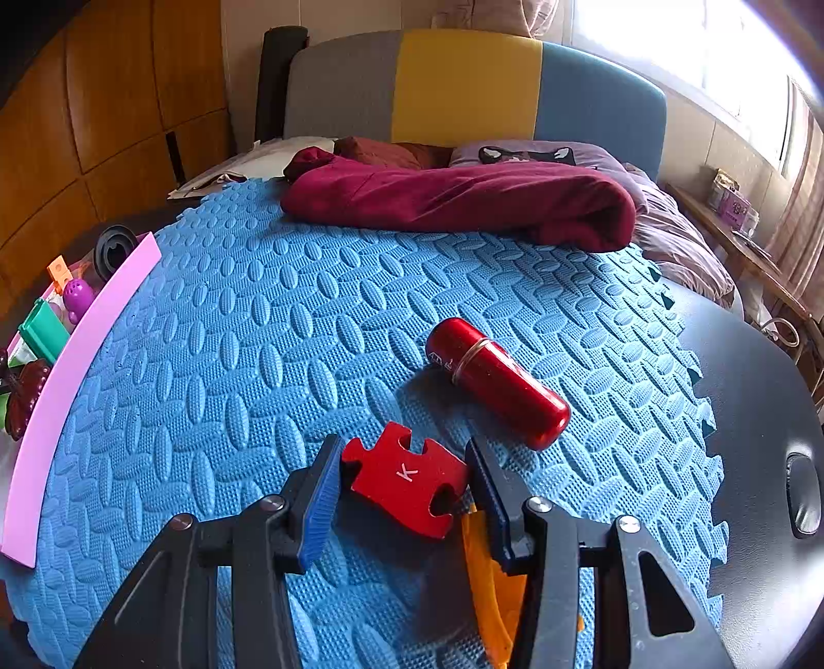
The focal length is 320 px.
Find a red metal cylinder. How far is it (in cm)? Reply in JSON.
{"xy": [497, 381], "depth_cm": 12.4}
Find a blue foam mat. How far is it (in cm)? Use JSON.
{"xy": [257, 335], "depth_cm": 16.8}
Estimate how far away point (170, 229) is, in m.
0.28
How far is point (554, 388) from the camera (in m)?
0.15
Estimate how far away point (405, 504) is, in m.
0.10
